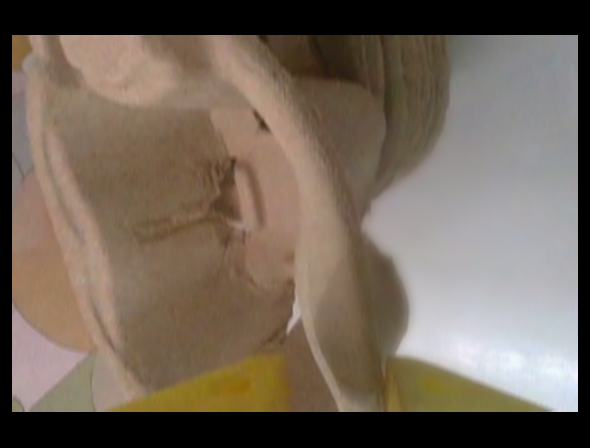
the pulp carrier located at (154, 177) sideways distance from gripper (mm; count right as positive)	-41
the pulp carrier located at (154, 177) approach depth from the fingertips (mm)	49
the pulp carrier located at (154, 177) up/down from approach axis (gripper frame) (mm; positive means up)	+12
